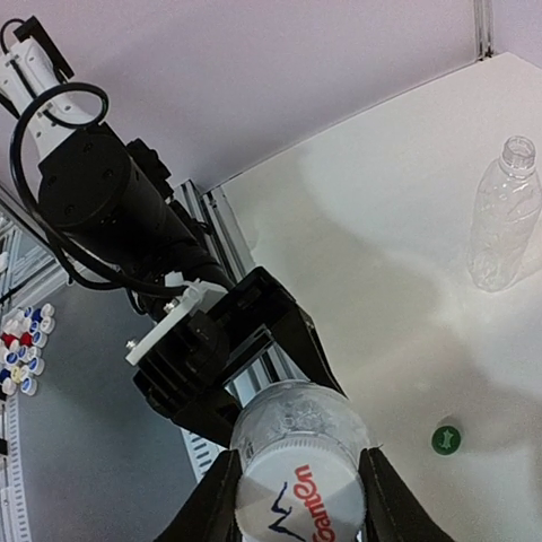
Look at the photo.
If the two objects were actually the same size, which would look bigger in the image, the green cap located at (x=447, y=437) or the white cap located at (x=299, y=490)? The white cap
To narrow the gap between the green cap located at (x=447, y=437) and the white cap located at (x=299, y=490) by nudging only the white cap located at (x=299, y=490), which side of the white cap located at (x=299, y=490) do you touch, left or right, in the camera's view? Left
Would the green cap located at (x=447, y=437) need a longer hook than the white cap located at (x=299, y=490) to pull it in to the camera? Yes
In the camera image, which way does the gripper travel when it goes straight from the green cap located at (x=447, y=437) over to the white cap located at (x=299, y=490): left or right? Left
